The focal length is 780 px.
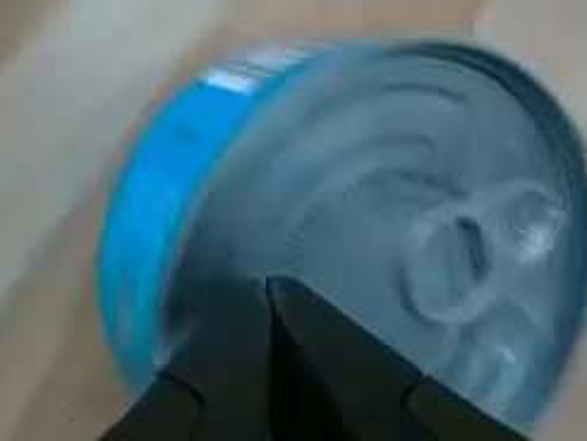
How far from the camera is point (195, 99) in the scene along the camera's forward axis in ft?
0.407

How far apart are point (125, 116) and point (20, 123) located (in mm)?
18

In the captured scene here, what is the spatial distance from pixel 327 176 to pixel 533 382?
0.055m

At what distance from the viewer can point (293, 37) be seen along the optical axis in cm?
14.0

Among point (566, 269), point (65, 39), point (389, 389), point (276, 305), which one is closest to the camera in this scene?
point (389, 389)

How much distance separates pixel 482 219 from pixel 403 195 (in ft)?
0.048

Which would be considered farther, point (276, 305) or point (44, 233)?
point (44, 233)

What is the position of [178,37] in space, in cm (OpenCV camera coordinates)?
(-2.0, -3.1, 12.9)

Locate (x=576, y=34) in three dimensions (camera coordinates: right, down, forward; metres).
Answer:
(0.061, -0.041, 0.175)

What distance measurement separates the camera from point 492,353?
5.33 inches

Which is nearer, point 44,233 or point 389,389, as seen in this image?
point 389,389

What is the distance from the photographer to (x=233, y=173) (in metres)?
0.109

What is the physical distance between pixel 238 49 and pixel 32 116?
0.124 feet

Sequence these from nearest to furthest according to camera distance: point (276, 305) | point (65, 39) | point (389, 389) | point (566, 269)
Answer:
point (389, 389) < point (276, 305) < point (65, 39) < point (566, 269)

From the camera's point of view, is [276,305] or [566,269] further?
[566,269]

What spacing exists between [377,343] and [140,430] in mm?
31

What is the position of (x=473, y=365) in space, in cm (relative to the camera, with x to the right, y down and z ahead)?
(2.9, 2.4, 13.4)

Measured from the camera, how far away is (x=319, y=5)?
141 millimetres

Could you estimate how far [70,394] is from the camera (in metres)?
0.137

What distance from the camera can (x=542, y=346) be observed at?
5.52 inches

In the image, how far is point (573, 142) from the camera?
0.136 meters

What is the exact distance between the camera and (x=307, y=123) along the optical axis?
11.2 cm

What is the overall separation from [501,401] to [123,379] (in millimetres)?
66
